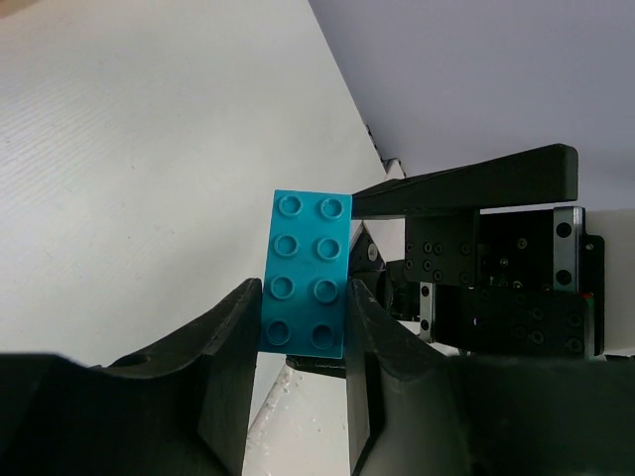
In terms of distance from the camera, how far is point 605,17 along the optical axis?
1.551 feet

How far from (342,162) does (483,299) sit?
0.447 m

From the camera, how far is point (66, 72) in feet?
0.995

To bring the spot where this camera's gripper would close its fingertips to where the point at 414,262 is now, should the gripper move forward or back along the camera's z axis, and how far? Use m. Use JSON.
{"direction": "forward", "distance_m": 0.073}

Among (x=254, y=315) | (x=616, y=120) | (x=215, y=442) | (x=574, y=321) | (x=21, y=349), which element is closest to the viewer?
(x=215, y=442)

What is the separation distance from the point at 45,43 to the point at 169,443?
34.7 centimetres

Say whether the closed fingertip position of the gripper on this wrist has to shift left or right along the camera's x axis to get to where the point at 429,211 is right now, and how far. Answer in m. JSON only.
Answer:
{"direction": "right", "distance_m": 0.058}

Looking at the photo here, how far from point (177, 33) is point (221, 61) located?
5.6 cm

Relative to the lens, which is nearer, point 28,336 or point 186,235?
point 28,336

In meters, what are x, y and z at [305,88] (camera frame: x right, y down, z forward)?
(-0.012, -0.217, 0.540)

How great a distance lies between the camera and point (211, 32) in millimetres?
417

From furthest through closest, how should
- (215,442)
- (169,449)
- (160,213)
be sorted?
(160,213), (215,442), (169,449)

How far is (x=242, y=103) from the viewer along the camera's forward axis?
44.8 cm

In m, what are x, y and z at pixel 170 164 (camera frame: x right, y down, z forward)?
(-0.138, -0.077, 0.372)

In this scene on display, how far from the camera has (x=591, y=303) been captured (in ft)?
0.500

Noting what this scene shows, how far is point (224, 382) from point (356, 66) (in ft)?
2.145

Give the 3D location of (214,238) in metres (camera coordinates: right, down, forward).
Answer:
(-0.104, -0.006, 0.409)

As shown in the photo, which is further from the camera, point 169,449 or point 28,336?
point 28,336

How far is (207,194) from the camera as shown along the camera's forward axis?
404 mm

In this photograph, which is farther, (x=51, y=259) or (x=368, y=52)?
(x=368, y=52)

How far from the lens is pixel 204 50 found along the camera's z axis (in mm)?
409

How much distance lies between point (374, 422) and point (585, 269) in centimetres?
14.1

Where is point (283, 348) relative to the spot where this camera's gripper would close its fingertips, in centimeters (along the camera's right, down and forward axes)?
(-0.5, 2.1, -1.0)

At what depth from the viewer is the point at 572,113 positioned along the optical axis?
1.850ft

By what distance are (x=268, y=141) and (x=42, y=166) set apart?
9.92 inches

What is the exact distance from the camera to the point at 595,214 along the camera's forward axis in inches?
6.21

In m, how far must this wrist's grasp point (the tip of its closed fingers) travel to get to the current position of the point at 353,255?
0.455
